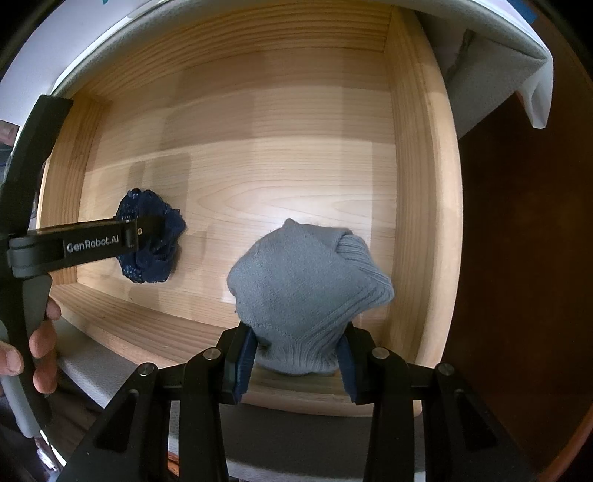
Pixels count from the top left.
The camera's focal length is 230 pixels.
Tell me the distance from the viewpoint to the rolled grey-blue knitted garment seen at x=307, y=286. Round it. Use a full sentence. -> From the viewpoint of this photo, the rolled grey-blue knitted garment seen at x=307, y=286 is 3 in away.
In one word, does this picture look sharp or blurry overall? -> Sharp
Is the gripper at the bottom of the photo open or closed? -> It is open, with its two jaws apart.
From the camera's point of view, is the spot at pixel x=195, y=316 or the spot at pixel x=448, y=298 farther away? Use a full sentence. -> Seen from the camera, of the spot at pixel x=448, y=298 and the spot at pixel x=195, y=316 the further one is the spot at pixel x=195, y=316.
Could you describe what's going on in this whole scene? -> A pale wooden tray or drawer holds a folded grey knitted item and a crumpled dark navy item. Black gripper jaws reach in from the bottom around the grey item, while another black device labelled GenRobot.AI extends in from the left beside the navy one. A person's fingers are visible at the left edge.
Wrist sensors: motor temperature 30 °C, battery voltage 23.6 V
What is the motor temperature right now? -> 30 °C
